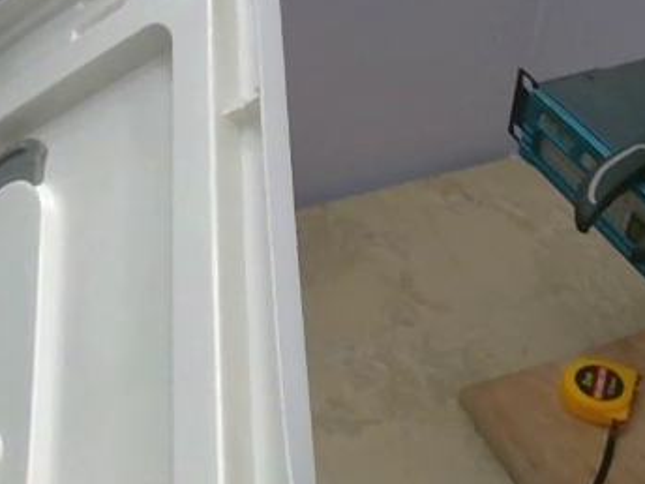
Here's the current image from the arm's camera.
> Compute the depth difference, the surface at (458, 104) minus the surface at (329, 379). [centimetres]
22.8
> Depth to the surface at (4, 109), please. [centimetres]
25.4
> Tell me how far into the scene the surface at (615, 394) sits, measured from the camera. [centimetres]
65.3
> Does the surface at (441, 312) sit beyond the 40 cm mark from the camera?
yes
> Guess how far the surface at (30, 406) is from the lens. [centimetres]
20.6
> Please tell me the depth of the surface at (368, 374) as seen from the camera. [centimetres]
70.9
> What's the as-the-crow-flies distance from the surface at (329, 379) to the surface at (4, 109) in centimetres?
48.8
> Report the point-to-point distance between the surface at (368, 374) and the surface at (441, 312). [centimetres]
10.9
